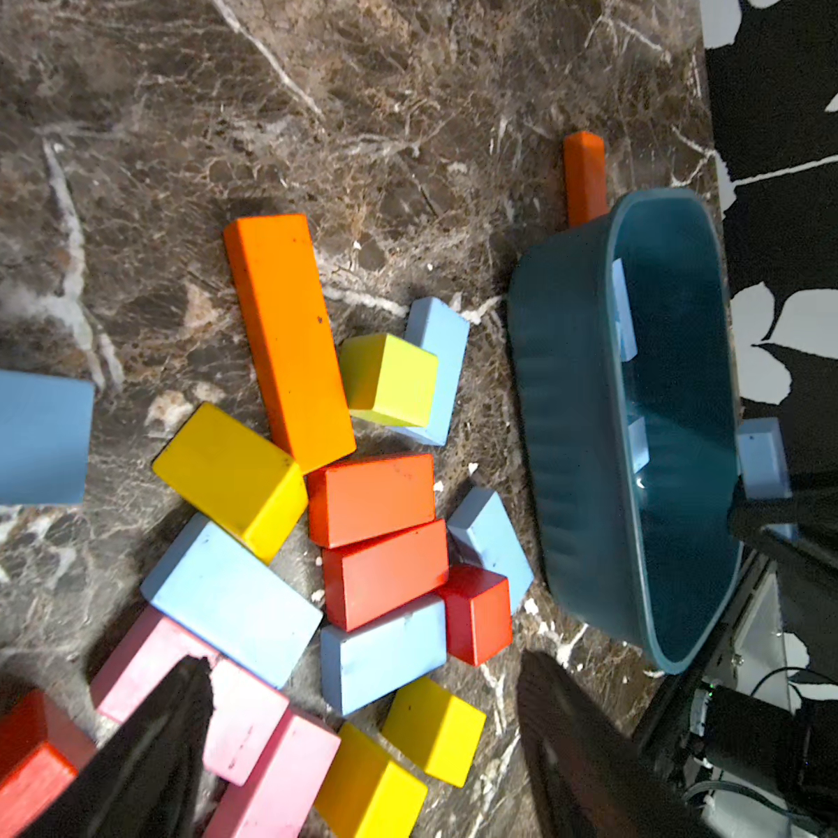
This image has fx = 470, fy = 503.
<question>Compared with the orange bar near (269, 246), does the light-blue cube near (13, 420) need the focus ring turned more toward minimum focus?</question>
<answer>yes</answer>
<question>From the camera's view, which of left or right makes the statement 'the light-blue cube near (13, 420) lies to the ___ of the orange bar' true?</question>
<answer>left</answer>
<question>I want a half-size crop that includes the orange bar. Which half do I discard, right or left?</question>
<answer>right</answer>
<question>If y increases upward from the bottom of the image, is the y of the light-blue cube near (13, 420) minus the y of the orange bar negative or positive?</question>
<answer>negative</answer>
